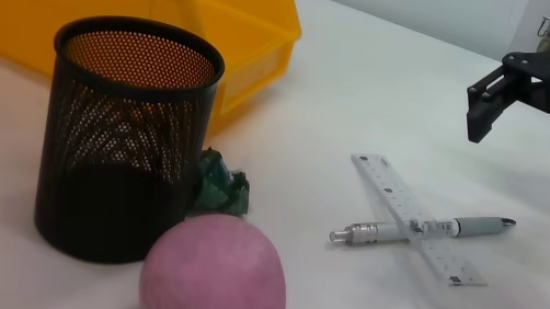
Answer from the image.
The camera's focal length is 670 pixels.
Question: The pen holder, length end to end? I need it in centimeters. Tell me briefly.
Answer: At full length, the pen holder measures close to 12.8 cm.

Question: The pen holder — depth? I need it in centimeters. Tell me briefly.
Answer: Seen from the camera, the pen holder lies at a depth of 31.9 cm.

